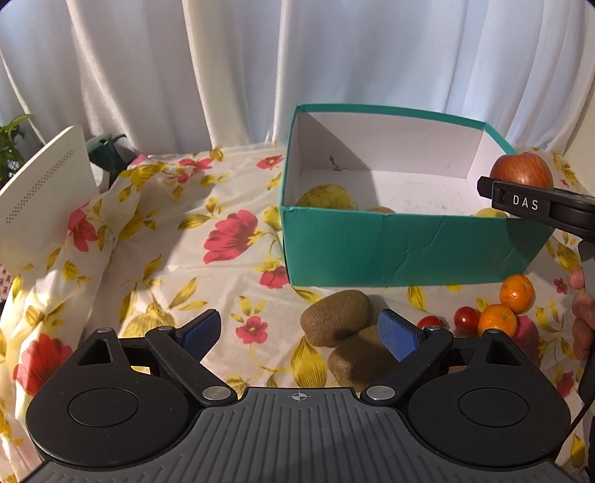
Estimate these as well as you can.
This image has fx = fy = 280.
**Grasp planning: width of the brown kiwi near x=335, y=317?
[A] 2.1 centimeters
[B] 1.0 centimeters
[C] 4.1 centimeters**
[C]

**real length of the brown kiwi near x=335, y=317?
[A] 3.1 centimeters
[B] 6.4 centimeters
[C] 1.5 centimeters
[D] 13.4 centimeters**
[B]

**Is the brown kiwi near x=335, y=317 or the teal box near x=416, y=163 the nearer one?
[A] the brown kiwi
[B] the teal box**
[A]

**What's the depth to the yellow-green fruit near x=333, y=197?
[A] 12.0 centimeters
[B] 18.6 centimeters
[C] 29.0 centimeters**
[C]

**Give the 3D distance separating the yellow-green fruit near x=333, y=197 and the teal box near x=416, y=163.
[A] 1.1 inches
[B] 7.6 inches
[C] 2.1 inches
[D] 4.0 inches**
[B]

